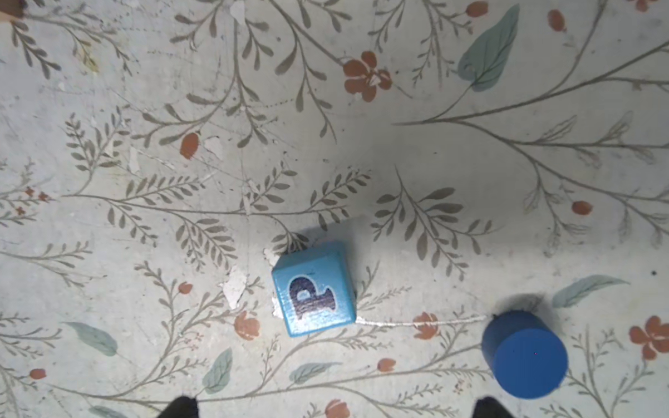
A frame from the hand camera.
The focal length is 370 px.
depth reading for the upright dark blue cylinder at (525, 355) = 153mm
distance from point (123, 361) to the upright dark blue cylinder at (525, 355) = 181mm
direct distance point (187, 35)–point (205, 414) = 162mm
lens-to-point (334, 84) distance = 155mm
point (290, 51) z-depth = 153mm
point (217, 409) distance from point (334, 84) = 151mm
